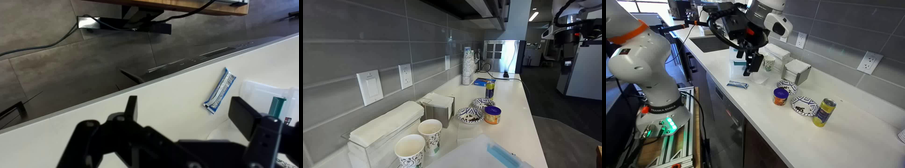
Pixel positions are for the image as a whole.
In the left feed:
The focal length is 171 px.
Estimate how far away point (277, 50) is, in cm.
56.1
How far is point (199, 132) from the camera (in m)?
0.53
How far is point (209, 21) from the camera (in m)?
1.47
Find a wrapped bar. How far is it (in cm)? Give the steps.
Location: (219, 91)
Endpoints: (208, 110), (230, 72)
Apparent size = √((230 − 208)² + (110 − 72)²) = 44 px
Actual size ≈ 12.9 cm
Depth = focal length × actual size / apparent size = 171 × 12.9 / 44 = 50.1 cm
